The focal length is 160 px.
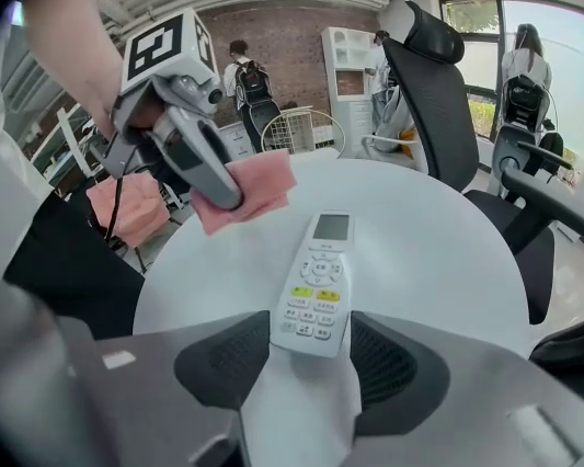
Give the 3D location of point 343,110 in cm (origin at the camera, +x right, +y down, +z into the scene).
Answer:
(74.6, -189.5, 208.5)

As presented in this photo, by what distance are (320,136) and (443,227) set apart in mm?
3070

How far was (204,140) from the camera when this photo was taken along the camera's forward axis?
12.4cm

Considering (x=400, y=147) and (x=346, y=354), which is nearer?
(x=346, y=354)

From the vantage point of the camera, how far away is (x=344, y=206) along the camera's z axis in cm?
21.7

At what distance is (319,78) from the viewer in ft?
6.582

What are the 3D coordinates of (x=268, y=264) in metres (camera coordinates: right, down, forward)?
(-0.025, 0.034, 0.177)

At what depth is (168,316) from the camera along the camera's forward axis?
0.152 meters

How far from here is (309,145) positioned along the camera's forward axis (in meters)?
2.247

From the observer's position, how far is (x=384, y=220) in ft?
0.586

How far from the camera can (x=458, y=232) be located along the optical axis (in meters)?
0.134

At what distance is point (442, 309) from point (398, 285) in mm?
42

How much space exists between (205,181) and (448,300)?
0.740 feet

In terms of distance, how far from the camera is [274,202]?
154 mm

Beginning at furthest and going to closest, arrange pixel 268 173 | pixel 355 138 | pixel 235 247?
pixel 355 138
pixel 235 247
pixel 268 173

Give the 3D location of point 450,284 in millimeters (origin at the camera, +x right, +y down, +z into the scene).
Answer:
(137, 46, 103)

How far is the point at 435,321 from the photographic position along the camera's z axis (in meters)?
0.089

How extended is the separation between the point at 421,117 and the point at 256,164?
1.451 ft

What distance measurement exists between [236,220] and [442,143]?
0.548 m

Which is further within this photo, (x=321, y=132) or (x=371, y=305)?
(x=321, y=132)

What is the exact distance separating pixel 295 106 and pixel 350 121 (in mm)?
899

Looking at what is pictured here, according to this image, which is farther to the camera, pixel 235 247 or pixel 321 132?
pixel 321 132

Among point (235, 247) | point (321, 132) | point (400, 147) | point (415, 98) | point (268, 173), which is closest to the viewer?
point (268, 173)
